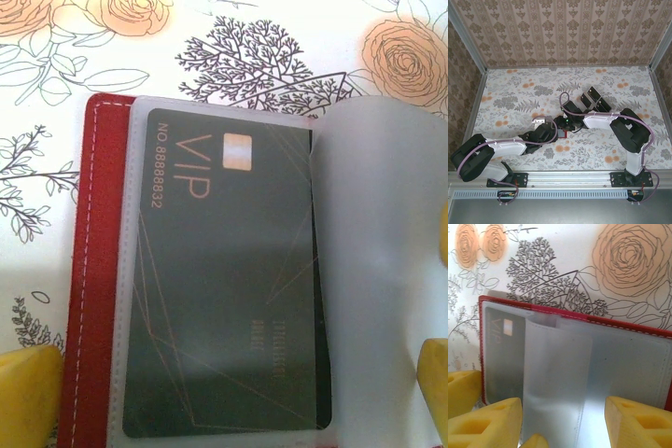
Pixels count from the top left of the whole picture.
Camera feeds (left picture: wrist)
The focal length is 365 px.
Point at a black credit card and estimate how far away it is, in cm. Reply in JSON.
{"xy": [220, 280], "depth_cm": 9.7}
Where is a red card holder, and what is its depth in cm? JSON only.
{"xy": [84, 280], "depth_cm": 9.6}
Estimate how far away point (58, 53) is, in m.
0.115
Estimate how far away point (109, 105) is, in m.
0.106
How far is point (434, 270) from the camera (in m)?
0.097
